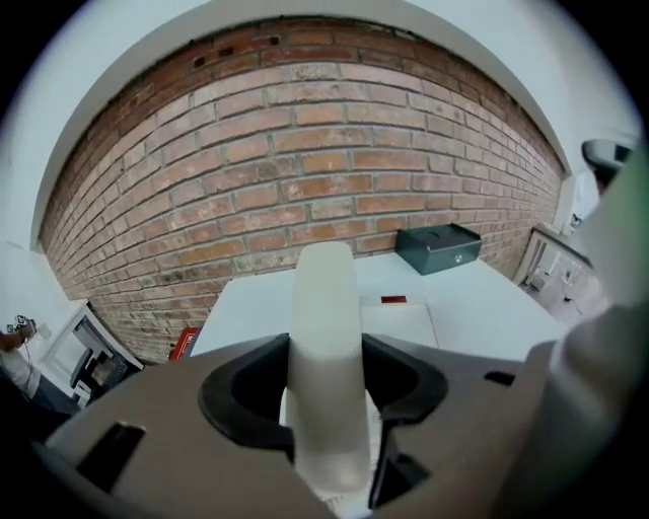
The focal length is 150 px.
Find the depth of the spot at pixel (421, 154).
0.348 meters
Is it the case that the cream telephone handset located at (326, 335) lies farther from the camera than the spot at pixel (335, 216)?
no
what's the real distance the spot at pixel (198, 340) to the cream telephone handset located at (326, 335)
0.346 meters
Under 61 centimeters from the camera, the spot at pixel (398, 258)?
yes
